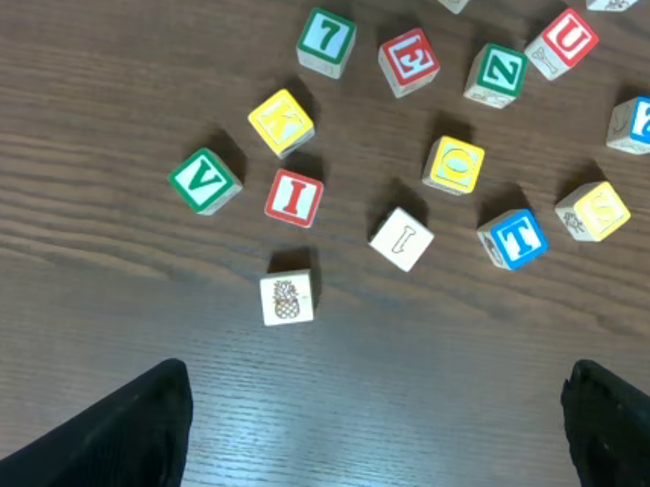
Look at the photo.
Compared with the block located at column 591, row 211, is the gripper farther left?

Yes.

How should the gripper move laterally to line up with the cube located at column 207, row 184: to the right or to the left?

Left.

